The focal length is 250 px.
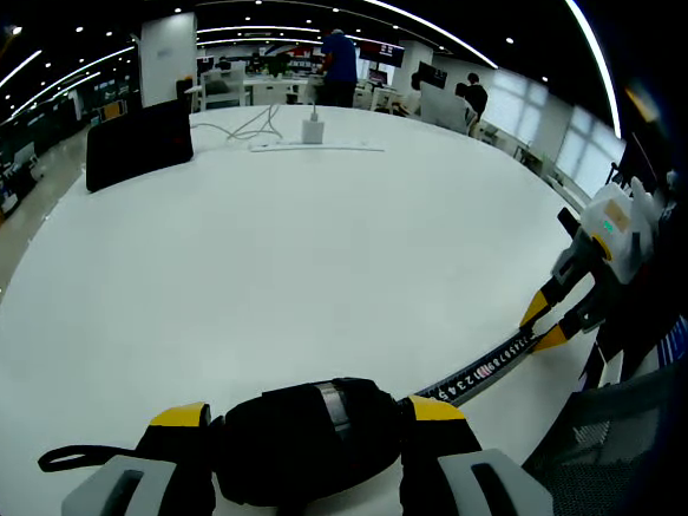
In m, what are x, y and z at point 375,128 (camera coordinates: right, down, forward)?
(0.108, -0.411, 0.718)

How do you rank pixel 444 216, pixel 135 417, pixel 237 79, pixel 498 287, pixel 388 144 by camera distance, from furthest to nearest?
pixel 237 79
pixel 388 144
pixel 444 216
pixel 498 287
pixel 135 417

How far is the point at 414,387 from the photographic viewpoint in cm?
16.3

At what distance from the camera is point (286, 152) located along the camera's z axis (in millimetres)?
435

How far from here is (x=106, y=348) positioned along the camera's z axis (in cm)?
12.4

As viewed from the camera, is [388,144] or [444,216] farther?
[388,144]

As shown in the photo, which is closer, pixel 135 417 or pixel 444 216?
pixel 135 417

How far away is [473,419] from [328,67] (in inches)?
112.10

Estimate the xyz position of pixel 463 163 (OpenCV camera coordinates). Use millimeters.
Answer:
(355, -282, 649)

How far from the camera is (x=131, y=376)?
119 mm

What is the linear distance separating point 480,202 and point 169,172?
0.58 meters

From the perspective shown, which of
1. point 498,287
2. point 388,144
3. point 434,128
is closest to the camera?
point 498,287

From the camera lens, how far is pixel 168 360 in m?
0.14

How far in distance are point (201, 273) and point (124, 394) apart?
0.422 feet

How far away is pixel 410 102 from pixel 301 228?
9.024 ft

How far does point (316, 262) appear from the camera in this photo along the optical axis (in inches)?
9.34

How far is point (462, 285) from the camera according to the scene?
25.5 centimetres

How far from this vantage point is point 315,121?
18.33 inches

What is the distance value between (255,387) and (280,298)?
7.8 cm

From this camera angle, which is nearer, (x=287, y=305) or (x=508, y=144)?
(x=287, y=305)

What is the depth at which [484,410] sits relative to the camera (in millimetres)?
154

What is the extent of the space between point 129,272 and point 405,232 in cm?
31.5

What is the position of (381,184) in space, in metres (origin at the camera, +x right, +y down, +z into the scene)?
(0.062, -0.119, 0.394)
